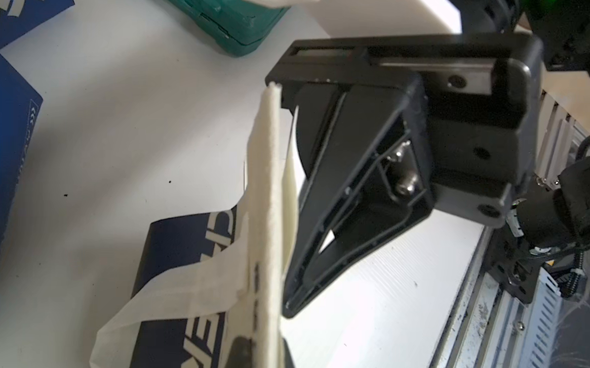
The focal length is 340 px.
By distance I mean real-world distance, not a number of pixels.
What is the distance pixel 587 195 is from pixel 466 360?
0.23 meters

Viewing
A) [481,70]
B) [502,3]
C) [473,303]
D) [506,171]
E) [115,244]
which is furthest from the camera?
[473,303]

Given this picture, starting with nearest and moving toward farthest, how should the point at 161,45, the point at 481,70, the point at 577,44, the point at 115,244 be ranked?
1. the point at 481,70
2. the point at 577,44
3. the point at 115,244
4. the point at 161,45

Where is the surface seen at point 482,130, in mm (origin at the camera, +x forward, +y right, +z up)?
(128, 66, 18)

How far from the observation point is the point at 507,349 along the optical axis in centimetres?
42.6

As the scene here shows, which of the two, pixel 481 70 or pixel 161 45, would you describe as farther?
pixel 161 45

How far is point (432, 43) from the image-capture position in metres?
0.12

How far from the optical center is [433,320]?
0.40 metres

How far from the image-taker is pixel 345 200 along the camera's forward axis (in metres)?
0.13

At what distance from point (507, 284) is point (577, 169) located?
0.15m

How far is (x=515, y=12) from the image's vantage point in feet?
0.54

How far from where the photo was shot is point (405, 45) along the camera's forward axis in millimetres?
130

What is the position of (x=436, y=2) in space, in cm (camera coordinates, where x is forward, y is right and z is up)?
(11.9, 4.8, 5.9)

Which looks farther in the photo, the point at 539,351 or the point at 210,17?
the point at 539,351

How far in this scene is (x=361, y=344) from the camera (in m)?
0.36

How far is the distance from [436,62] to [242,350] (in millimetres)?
109

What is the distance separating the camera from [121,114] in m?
0.33

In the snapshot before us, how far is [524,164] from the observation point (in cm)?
13.8

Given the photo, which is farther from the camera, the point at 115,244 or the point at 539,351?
the point at 539,351

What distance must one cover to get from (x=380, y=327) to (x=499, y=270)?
187 millimetres

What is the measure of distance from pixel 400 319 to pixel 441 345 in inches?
2.14

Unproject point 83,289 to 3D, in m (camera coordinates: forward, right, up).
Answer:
(0.268, -0.176, -0.082)

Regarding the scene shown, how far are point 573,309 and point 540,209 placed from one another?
0.442 ft
